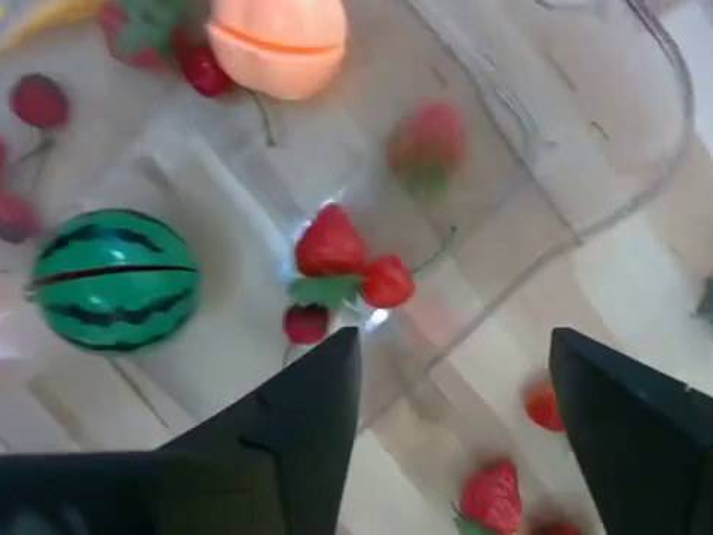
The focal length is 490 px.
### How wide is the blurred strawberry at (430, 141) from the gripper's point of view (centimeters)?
approx. 3 centimeters

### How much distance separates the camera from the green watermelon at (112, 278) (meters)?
approx. 0.18 meters

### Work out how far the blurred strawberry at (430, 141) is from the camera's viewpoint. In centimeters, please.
approx. 23 centimeters

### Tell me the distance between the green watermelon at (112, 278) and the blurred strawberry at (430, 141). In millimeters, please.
approx. 146 millimeters

